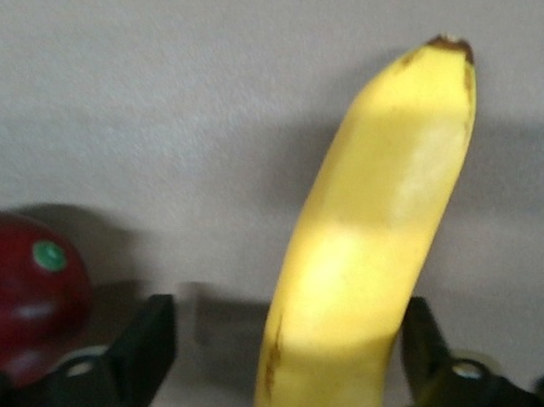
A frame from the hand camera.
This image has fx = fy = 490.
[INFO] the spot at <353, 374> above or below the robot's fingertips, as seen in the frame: Below.
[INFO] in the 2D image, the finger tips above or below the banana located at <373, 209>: Below.
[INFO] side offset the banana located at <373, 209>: 1.0 inches to the right.
